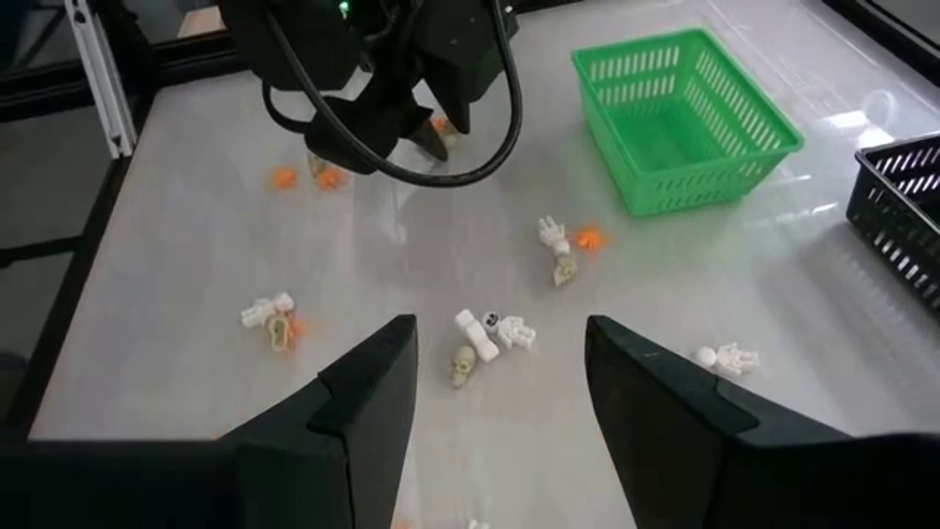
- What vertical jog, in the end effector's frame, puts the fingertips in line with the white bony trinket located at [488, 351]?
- The vertical component of the white bony trinket located at [488, 351]'s offset from the gripper axis, in the wrist image, is 99 millimeters down.
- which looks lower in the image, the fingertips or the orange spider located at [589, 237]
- The fingertips are lower in the image.
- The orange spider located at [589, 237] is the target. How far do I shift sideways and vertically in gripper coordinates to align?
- In the end effector's frame, pointing the fingers straight at the orange spider located at [589, 237] calls for a shift of 78 millimeters to the right and 49 millimeters down.
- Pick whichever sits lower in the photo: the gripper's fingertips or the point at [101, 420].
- In the photo, the point at [101, 420] appears lower than the gripper's fingertips.
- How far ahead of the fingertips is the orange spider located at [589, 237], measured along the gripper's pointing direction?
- The gripper's remaining advance to be level with the orange spider located at [589, 237] is 234 millimeters.
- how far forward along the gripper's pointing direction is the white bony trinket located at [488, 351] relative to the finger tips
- Projected onto the approach axis, the distance from the fingertips to the white bony trinket located at [488, 351] comes to 160 millimeters.
